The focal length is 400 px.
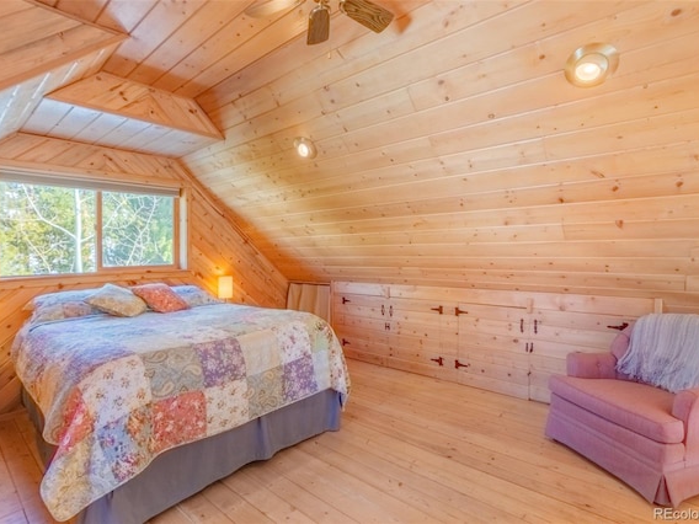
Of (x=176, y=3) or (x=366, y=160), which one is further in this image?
(x=366, y=160)

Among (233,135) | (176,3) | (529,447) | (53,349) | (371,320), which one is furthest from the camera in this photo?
(371,320)

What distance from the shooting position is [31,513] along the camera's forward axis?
2008 millimetres

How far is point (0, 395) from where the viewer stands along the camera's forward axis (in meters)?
3.10

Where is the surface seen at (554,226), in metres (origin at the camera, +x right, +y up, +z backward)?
(1.38, 0.24, -2.73)

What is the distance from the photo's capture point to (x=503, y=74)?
6.55 feet

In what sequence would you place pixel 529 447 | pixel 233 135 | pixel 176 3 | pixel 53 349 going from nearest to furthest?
pixel 176 3 < pixel 53 349 < pixel 529 447 < pixel 233 135

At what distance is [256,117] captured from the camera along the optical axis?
2.98 m

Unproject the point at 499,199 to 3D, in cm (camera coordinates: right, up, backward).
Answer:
(101, 42, -273)

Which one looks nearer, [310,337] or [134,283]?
[310,337]

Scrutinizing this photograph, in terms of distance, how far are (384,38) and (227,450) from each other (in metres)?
2.41

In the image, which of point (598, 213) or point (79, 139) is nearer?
point (598, 213)

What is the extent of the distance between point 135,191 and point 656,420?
14.5 feet

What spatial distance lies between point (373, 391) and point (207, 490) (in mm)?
1832

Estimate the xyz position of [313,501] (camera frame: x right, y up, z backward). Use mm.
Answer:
(-194, -1270, -2123)

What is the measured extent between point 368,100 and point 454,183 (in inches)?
32.1

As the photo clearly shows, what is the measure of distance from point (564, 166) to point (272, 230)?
306cm

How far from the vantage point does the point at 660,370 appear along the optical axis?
2581mm

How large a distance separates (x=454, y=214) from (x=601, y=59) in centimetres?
142

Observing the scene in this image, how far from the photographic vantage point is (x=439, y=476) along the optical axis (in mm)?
2348

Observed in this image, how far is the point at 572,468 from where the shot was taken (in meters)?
2.43

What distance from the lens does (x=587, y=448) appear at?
246cm

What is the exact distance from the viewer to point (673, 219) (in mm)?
2317
